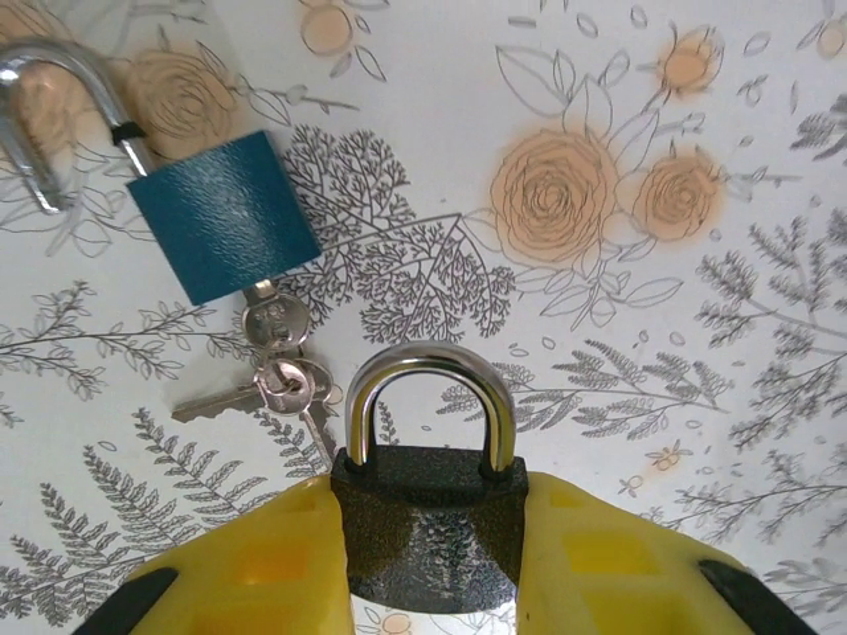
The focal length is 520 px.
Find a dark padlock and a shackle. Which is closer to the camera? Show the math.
Dark padlock: at (430, 515), depth ≈ 8.0 cm
Shackle: at (24, 52), depth ≈ 11.8 cm
Depths: 8.0 < 11.8
Answer: dark padlock
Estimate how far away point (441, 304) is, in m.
0.160
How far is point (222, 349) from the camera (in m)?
0.152
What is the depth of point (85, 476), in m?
0.156
